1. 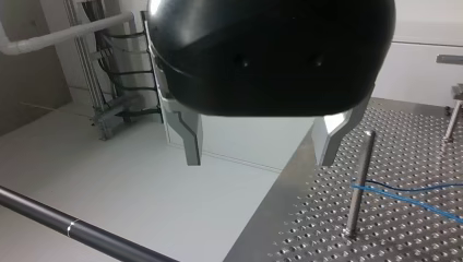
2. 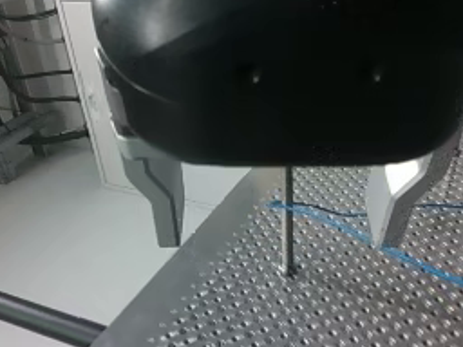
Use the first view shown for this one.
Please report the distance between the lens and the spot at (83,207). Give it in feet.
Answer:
5.1 feet.
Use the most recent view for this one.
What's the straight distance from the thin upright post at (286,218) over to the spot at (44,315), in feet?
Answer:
0.9 feet.
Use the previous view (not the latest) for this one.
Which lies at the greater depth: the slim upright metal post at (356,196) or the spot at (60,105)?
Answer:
The spot at (60,105).
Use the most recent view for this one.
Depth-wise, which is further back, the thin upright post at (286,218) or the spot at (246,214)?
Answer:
The spot at (246,214).
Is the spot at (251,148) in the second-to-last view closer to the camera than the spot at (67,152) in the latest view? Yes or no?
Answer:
Yes.
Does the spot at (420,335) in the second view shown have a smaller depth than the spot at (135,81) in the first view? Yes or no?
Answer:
Yes.
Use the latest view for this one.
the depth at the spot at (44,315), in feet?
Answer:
1.9 feet.
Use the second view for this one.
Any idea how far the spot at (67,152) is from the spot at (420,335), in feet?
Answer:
7.0 feet.
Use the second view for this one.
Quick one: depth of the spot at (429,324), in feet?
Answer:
1.6 feet.
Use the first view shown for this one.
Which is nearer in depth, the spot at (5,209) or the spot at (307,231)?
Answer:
The spot at (307,231).
